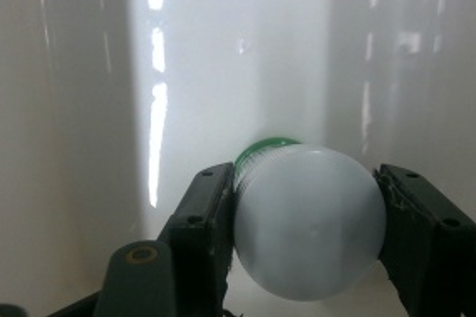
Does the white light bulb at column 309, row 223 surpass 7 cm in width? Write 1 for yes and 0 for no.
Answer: 0
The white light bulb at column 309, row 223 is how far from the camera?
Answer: About 8.8 cm
